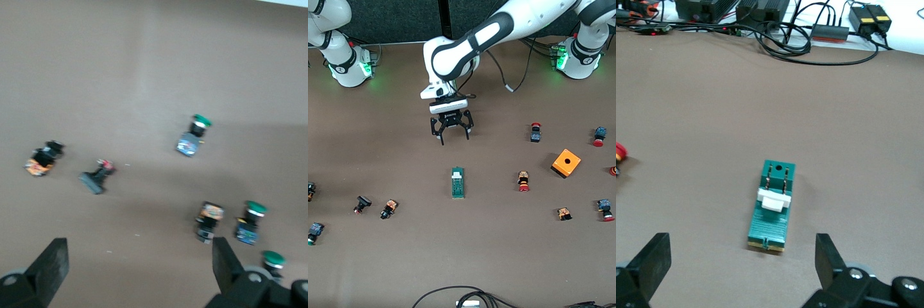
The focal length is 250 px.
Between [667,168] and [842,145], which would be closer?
[667,168]

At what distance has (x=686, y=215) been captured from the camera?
32.5cm

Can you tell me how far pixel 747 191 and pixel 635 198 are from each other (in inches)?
6.20

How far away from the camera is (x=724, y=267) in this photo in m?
0.284

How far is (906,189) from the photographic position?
1.169ft

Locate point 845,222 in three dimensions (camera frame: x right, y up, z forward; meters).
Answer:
(0.097, -0.088, 0.322)

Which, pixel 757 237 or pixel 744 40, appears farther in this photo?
pixel 744 40

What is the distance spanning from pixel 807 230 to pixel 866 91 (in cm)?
32.5

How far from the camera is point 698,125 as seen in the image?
0.433 m

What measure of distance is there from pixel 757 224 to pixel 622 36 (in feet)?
2.138

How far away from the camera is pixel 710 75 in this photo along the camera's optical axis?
0.533 meters

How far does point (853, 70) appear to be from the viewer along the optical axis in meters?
0.552

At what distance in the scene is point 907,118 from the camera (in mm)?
453

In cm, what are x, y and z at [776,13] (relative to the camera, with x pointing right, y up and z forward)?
(1.7, 35.9, 63.7)

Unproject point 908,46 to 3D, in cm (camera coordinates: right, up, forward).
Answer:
(34.7, 27.0, 63.1)

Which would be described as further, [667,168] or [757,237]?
[667,168]

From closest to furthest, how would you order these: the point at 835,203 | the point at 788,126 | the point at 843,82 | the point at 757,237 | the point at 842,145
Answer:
the point at 757,237
the point at 835,203
the point at 842,145
the point at 788,126
the point at 843,82

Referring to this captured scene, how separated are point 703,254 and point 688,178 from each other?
0.118 meters

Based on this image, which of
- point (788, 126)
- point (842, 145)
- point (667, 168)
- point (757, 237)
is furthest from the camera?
point (788, 126)

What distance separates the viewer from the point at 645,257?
0.382ft

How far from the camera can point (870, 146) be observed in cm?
40.8

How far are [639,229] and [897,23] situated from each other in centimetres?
82.0

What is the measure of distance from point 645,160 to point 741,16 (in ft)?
1.543
